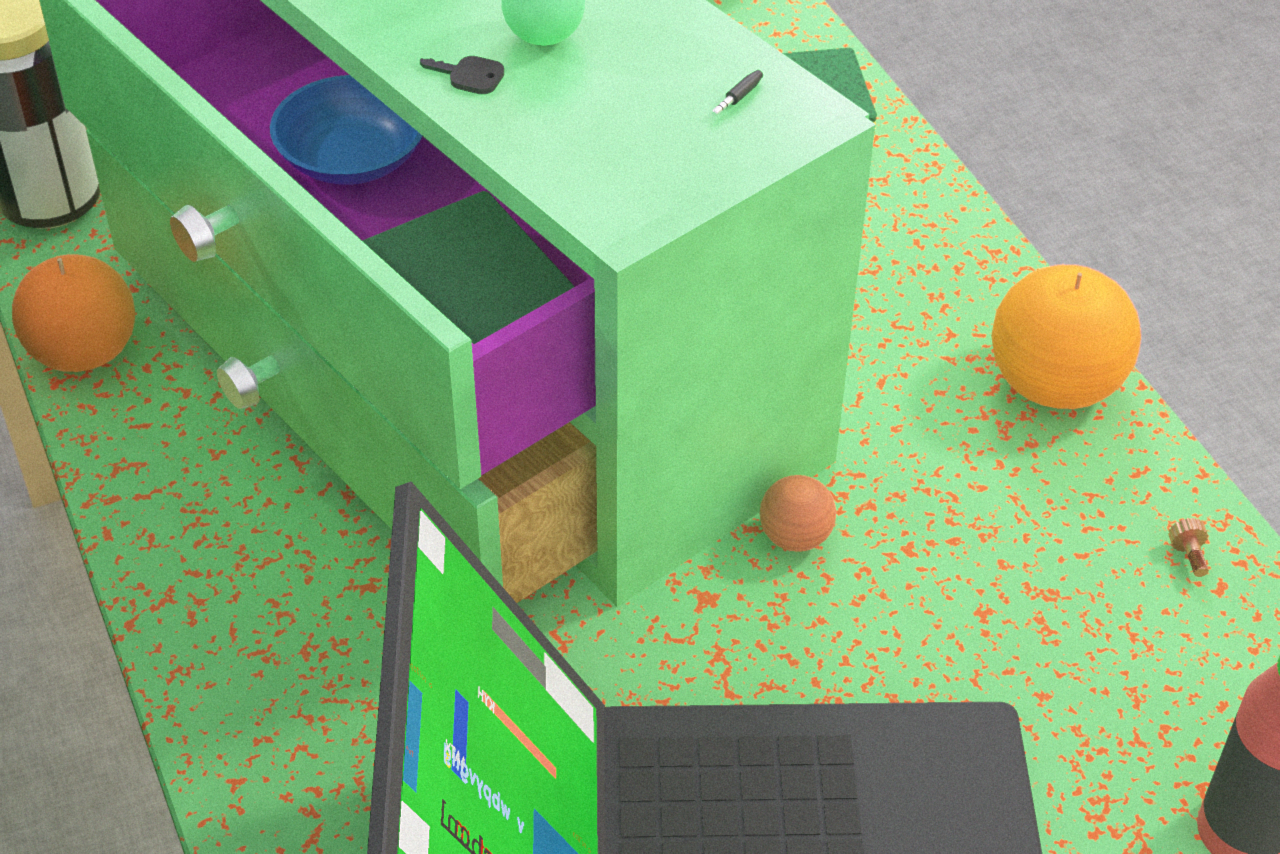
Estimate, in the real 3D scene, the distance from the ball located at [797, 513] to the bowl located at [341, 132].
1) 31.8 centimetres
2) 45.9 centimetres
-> 1)
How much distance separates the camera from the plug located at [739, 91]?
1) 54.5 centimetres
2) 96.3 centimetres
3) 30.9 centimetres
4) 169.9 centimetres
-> 2)
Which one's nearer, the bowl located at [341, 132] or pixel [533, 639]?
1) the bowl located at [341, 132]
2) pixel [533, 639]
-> 2)
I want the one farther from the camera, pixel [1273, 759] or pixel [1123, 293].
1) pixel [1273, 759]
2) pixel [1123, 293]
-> 2)
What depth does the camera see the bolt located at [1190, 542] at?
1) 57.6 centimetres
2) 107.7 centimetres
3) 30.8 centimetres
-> 2)
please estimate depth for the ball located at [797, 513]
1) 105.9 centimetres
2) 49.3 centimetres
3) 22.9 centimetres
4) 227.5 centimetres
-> 1)
